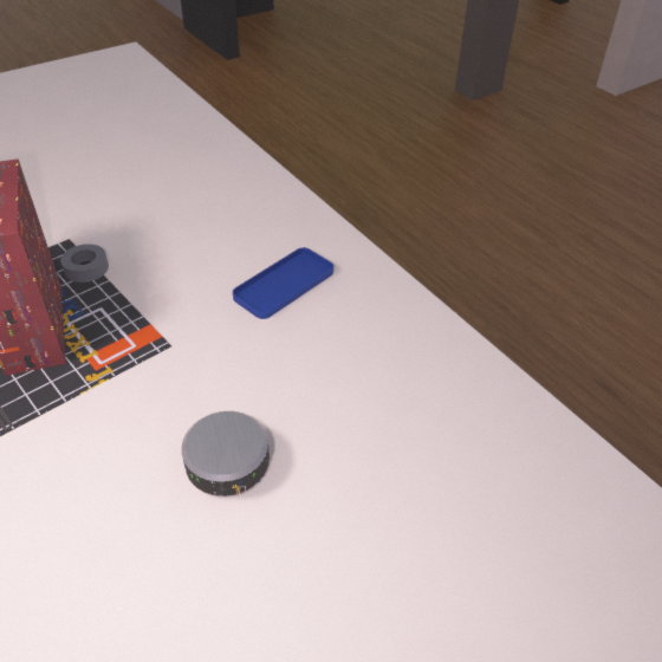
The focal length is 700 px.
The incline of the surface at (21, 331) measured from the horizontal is 90 degrees.
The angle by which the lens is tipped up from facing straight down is 46 degrees.
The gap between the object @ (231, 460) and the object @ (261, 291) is 7 in.
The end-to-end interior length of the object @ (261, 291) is 5 in.
